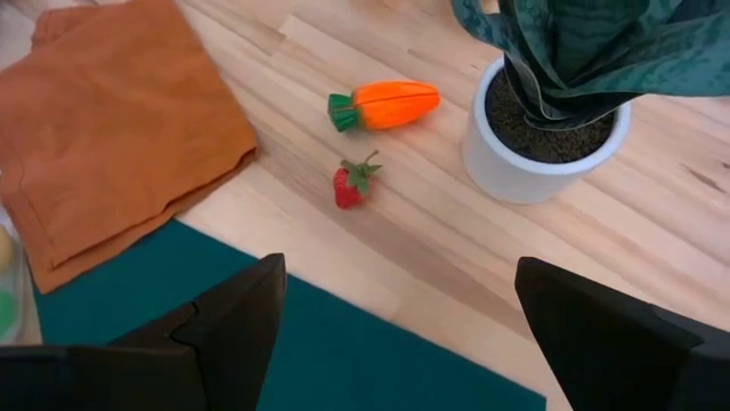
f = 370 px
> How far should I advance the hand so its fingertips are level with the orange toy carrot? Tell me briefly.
Estimated 21.5 cm.
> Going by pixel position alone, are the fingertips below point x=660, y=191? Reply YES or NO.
YES.
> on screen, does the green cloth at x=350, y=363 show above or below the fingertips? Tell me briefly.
In the image, the green cloth at x=350, y=363 is below the fingertips.
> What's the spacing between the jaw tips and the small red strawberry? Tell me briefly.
Roughly 18.4 cm.
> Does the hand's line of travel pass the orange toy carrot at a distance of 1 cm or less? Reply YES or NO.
NO
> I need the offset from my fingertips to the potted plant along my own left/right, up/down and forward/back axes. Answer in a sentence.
9.8 cm right, 6.4 cm up and 8.9 cm forward to get there.
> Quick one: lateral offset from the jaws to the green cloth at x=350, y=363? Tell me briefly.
About 1.9 cm left, I think.
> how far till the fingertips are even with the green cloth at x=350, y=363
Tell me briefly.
Around 12.6 cm forward.
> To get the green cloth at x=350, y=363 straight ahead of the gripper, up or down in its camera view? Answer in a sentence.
Head down to aim at the green cloth at x=350, y=363.
